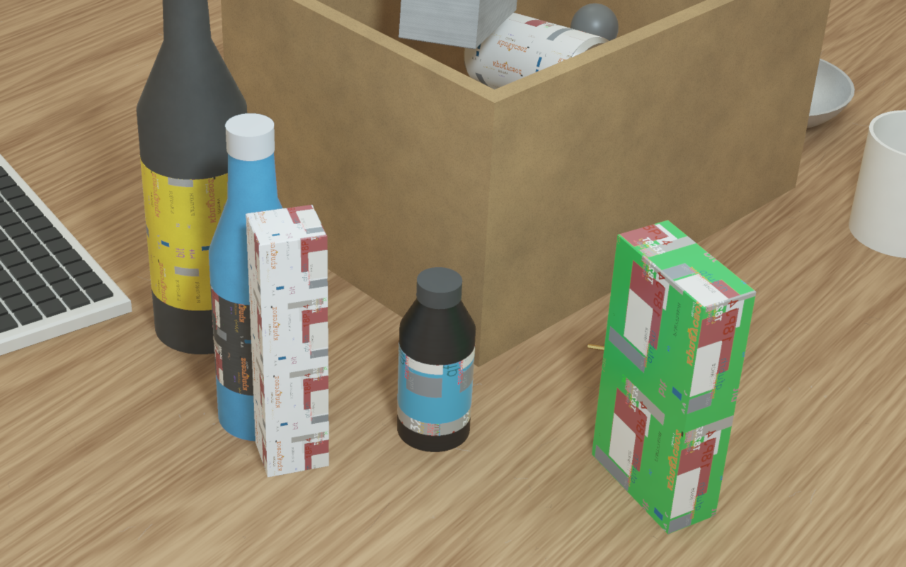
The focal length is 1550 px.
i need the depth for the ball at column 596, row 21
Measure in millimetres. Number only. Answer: 1275
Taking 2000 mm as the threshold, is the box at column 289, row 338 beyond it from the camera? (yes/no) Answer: no
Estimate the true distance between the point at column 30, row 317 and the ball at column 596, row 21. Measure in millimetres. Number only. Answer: 509
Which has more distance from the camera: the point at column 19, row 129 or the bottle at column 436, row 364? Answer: point at column 19, row 129
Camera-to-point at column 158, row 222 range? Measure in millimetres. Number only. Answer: 1096
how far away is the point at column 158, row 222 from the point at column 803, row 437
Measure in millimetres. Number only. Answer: 480
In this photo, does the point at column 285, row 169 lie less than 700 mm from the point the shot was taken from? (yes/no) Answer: no
